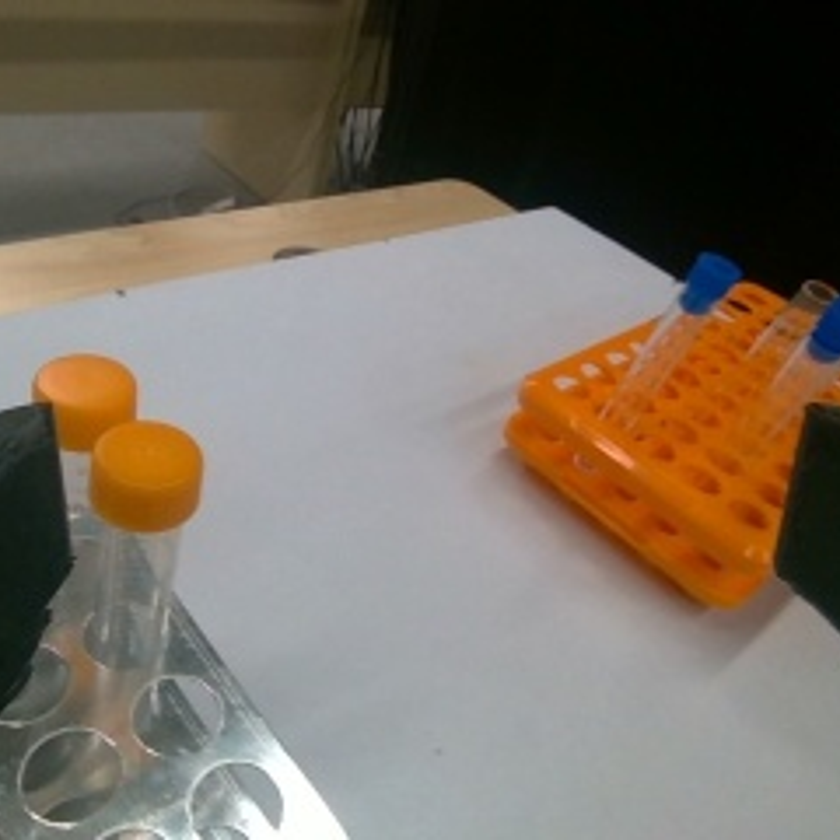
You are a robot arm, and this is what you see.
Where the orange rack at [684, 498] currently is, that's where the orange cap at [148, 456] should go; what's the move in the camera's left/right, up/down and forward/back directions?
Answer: right by 17 cm / down by 2 cm / forward by 15 cm
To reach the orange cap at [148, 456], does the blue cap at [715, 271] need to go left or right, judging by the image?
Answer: left
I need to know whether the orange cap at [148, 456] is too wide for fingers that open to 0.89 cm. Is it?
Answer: yep
